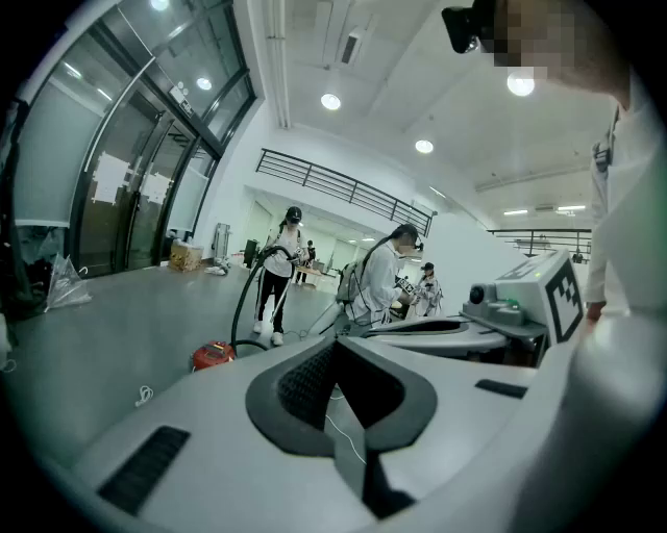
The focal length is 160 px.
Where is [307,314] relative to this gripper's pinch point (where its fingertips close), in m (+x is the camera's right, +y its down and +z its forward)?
(-0.545, 0.976, 2.843)

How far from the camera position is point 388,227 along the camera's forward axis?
209.35 inches

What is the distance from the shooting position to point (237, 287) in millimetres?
2917

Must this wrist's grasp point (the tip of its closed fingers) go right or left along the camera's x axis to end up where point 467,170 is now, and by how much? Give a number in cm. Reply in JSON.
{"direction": "right", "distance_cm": 550.8}

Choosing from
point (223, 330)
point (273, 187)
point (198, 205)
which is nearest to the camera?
point (223, 330)

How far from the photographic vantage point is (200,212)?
2.87 m

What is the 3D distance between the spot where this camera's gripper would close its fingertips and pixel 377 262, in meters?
1.08

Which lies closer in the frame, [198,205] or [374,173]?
[198,205]

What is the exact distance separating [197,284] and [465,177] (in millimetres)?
9769

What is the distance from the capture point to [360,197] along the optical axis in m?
5.12

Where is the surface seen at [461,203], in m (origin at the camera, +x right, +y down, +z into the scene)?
(5.991, -2.820, 6.043)

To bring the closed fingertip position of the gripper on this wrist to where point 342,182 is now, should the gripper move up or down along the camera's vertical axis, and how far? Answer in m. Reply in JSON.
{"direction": "up", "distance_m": 2.714}

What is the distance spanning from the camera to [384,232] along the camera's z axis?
5.30 metres

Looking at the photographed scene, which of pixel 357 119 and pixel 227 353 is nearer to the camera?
pixel 227 353

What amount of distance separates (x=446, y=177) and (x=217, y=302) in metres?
8.71

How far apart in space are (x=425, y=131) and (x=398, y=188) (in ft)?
7.60

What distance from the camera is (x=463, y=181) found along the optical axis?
557.0cm

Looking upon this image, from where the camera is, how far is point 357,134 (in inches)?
180.97

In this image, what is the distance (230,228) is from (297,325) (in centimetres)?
387.0

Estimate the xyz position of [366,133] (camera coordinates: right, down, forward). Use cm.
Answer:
(108.1, -452.4, 453.4)

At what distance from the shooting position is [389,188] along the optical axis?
17.715ft

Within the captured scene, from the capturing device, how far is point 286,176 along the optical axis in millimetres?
4549

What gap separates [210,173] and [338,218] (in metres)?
3.91

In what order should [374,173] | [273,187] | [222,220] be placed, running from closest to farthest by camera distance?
1. [222,220]
2. [273,187]
3. [374,173]

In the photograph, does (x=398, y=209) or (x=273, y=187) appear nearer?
(x=273, y=187)

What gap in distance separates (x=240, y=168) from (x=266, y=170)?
1.06 m

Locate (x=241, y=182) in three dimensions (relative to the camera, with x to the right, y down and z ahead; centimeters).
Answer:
(-272.3, -231.5, 385.3)
